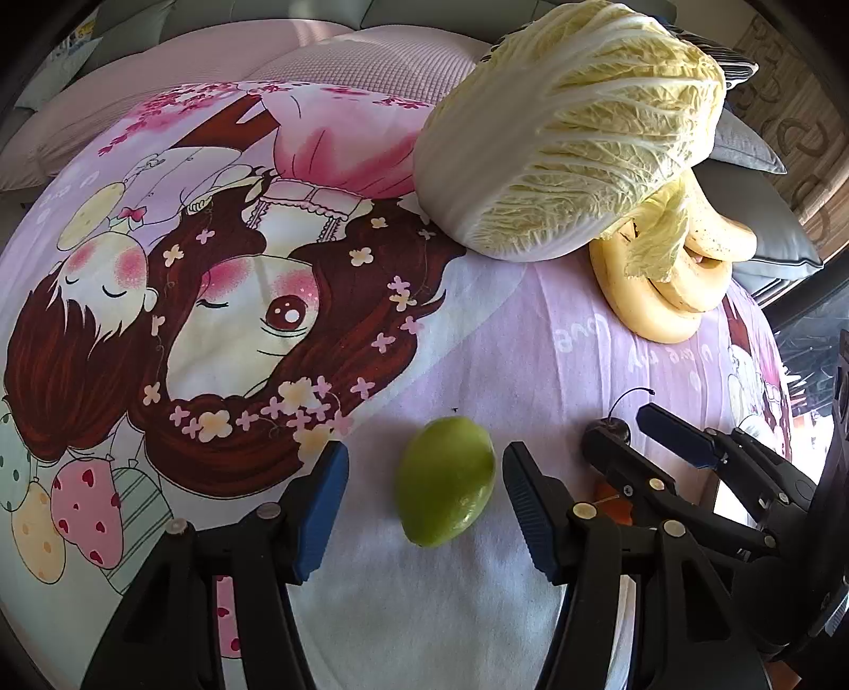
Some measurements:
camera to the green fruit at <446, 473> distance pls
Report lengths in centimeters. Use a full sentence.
Measured from the camera, the green fruit at <446, 473> is 11.1 centimeters away.
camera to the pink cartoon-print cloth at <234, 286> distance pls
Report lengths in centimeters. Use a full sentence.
Measured from the camera, the pink cartoon-print cloth at <234, 286> is 14.2 centimeters away.
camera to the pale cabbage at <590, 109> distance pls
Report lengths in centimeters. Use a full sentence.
Measured from the camera, the pale cabbage at <590, 109> is 7.6 centimeters away.
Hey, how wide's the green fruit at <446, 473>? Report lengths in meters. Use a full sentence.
The true width of the green fruit at <446, 473> is 0.037 meters.
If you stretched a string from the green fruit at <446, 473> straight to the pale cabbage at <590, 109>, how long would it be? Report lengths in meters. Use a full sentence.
The green fruit at <446, 473> and the pale cabbage at <590, 109> sit about 0.142 meters from each other.
